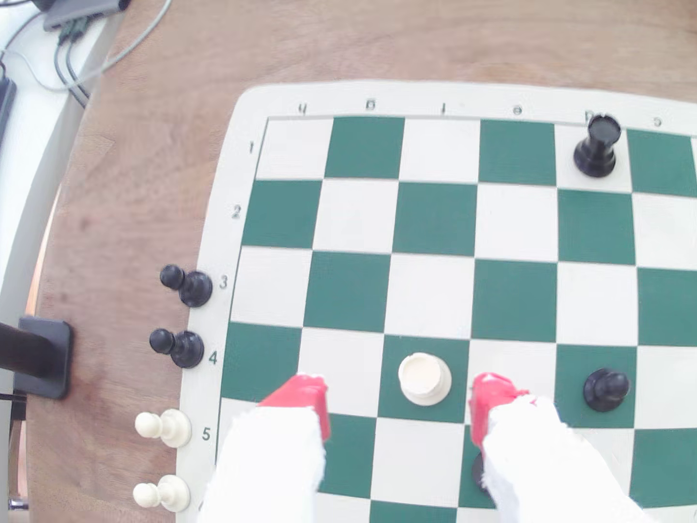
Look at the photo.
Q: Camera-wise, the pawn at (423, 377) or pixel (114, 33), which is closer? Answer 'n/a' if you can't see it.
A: pawn at (423, 377)
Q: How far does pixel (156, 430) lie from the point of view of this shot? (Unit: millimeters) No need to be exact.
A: 245
